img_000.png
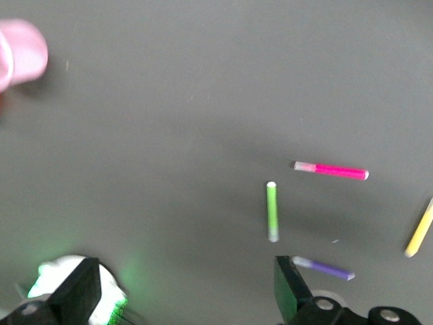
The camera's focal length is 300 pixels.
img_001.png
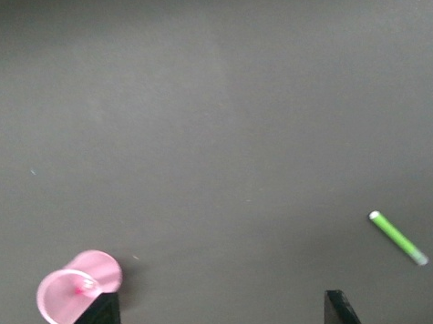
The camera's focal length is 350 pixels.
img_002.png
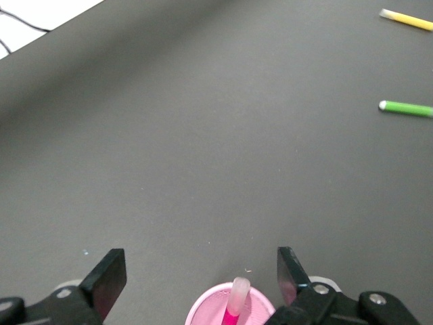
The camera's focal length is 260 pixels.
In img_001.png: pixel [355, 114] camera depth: 22.2 in
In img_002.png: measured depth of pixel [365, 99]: 20.0 in
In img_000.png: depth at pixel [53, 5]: 17.6 in
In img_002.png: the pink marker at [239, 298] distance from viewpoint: 10.6 in
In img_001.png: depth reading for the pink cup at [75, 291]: 21.5 in
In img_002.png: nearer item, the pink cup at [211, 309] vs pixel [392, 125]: the pink cup at [211, 309]
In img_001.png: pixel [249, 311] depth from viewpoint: 23.3 in
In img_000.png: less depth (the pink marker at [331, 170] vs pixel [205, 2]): pixel [205, 2]
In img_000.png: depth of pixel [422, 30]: 18.0 in
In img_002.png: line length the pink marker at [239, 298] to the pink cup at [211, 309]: 2.2 in
